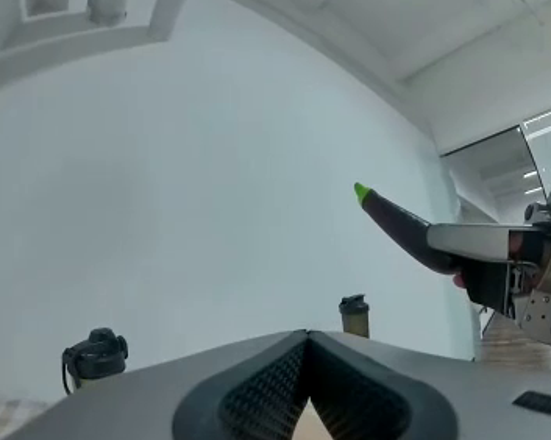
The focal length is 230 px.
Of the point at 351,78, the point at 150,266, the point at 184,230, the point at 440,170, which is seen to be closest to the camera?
the point at 150,266

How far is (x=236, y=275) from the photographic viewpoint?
2.313 ft

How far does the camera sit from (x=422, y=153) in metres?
1.87

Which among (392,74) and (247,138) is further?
(392,74)

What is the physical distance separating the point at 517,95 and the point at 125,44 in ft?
10.29

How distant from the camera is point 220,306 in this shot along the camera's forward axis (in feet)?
2.15

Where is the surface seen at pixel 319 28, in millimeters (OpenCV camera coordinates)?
(319, -1625, 1625)

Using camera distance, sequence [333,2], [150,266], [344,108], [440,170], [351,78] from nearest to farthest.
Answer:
[150,266]
[344,108]
[351,78]
[333,2]
[440,170]

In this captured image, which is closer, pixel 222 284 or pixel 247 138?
pixel 222 284

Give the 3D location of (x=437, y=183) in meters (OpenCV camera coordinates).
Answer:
(1.571, -0.353, 1.942)

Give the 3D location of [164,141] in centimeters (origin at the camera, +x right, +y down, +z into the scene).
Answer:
(-33.8, -23.2, 67.0)

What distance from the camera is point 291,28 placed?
1.42 meters

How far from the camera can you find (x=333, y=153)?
3.602 feet

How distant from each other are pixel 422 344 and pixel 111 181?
169.0cm

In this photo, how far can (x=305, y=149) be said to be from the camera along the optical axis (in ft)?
3.25

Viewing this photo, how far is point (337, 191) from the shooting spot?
3.438 ft

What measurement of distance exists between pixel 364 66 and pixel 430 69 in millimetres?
1078

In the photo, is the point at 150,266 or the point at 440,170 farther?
the point at 440,170

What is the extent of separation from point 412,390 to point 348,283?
967 millimetres

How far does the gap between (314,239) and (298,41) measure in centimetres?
117.2

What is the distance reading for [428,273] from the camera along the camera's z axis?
1.40m

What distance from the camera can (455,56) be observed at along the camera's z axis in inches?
76.33

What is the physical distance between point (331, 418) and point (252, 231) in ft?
2.27
